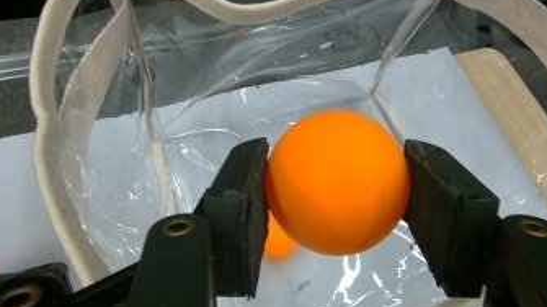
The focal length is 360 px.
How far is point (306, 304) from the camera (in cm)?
28.9
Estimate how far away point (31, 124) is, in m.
1.034
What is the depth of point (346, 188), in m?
0.080
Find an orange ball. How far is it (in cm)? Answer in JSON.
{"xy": [337, 182], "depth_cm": 8.0}
